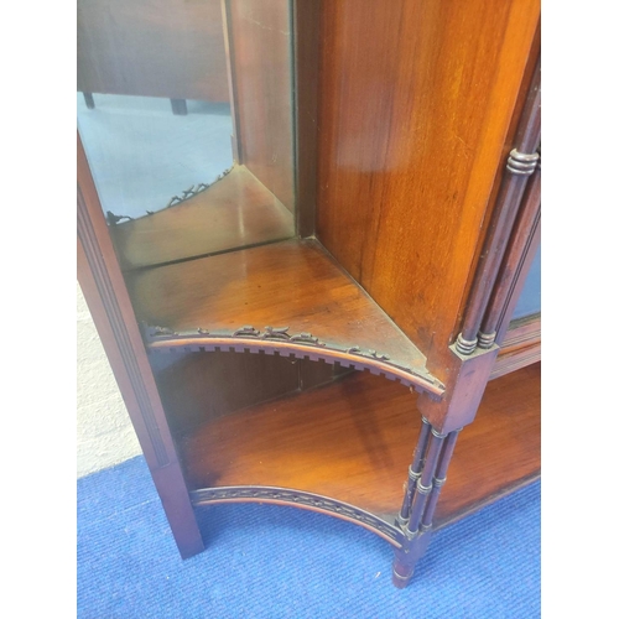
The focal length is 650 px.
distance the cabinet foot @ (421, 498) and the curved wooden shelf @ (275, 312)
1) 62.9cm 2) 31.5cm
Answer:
2
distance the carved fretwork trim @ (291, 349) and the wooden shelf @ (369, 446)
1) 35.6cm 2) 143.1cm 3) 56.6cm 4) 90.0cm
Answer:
1
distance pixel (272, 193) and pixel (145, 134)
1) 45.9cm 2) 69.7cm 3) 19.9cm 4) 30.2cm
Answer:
3
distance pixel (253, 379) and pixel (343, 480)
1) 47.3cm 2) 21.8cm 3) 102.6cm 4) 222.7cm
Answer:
2
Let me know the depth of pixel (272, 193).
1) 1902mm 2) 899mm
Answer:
2
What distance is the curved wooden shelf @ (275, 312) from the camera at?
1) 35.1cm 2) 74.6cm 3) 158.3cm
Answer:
2
